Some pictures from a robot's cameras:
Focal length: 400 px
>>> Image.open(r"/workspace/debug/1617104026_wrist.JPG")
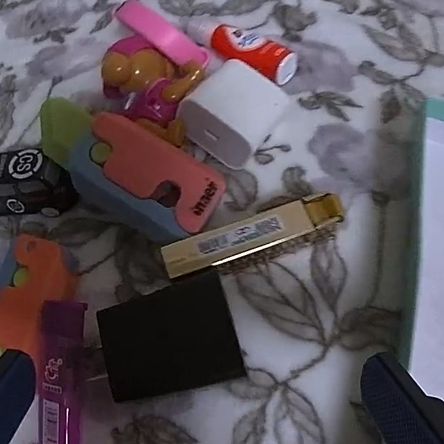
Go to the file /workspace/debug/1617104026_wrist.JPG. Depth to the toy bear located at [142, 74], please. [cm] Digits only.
20
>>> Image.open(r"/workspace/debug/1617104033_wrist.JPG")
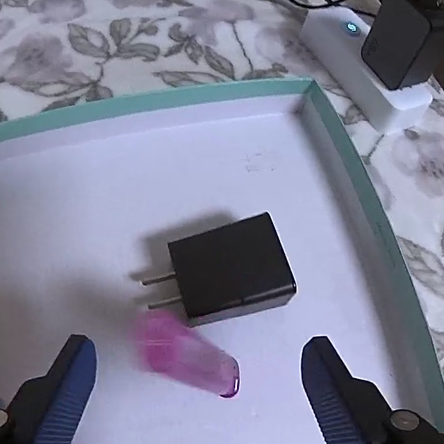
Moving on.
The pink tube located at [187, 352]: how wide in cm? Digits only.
3
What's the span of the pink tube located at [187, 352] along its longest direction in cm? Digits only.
6
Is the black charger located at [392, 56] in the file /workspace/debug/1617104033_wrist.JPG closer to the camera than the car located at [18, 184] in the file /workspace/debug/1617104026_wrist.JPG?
No
